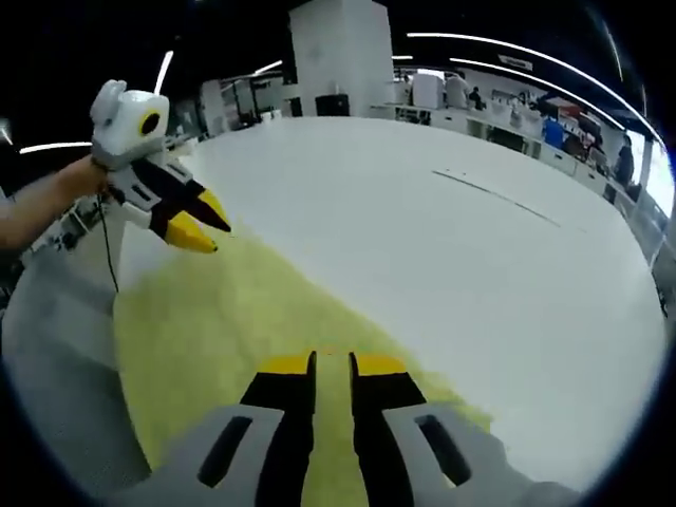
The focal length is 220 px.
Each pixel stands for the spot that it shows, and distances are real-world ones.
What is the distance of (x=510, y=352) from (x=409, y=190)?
0.909 feet

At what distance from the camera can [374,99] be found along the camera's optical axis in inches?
94.66

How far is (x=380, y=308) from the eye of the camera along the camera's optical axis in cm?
17.7

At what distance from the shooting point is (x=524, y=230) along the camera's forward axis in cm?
23.4

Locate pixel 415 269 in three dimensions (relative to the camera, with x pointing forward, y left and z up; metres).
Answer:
(0.205, -0.079, -0.015)

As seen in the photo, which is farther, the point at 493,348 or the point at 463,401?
the point at 493,348

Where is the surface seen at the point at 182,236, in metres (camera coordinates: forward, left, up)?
(0.153, 0.124, 0.015)

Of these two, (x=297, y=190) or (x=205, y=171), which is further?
(x=205, y=171)

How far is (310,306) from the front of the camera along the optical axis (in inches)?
7.22

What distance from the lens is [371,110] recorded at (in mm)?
2440

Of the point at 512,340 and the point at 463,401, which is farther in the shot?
the point at 512,340

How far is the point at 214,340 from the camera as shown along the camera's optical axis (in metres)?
0.16

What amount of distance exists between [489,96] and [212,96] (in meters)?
7.12

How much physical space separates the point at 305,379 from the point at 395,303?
12.0 cm

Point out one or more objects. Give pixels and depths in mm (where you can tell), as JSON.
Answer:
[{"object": "bare forearm", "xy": [42, 201]}, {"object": "garment", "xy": [232, 316], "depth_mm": 179}, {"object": "table", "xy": [453, 274], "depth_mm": 195}, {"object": "white column", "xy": [338, 58]}]

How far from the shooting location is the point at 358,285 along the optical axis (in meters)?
0.20

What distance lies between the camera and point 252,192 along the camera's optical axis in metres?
0.38

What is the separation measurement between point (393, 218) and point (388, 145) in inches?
15.28
